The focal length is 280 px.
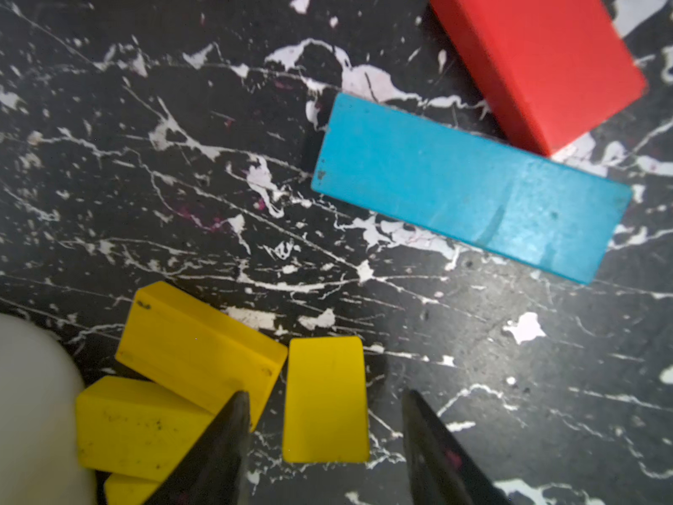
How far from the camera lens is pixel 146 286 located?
103 mm

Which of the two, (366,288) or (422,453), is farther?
(366,288)

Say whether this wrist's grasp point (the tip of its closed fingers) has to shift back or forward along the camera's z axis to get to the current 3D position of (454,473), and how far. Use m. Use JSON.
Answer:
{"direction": "back", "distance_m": 0.032}

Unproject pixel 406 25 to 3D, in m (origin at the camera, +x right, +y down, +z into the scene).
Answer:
(0.023, -0.070, 0.092)

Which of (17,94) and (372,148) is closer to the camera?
(372,148)

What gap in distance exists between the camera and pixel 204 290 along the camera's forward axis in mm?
112

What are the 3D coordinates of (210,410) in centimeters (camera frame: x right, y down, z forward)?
(-4.6, 5.4, 10.3)

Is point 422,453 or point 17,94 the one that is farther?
point 17,94

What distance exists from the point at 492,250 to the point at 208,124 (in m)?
0.104

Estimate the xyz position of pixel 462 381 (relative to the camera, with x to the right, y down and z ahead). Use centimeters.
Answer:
(4.7, 4.5, 10.8)

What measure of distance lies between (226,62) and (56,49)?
0.067m

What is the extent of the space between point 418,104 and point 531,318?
0.081 meters

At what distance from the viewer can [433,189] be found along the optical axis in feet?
0.277

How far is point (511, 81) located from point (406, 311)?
7.4 cm

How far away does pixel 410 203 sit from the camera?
8.5cm

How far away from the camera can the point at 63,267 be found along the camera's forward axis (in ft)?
0.377

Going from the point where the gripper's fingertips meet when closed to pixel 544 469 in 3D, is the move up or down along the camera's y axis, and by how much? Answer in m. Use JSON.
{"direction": "down", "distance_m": 0.029}

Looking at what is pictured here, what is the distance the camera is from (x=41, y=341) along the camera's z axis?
0.363 ft

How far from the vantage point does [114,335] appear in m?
0.118

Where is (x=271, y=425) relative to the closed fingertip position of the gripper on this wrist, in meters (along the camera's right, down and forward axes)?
(-0.025, 0.019, 0.022)

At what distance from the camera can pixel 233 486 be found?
0.066 m

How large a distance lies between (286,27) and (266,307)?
9.4 centimetres

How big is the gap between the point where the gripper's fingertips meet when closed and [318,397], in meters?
0.004

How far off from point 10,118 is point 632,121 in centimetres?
22.4

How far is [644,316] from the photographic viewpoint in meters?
0.101
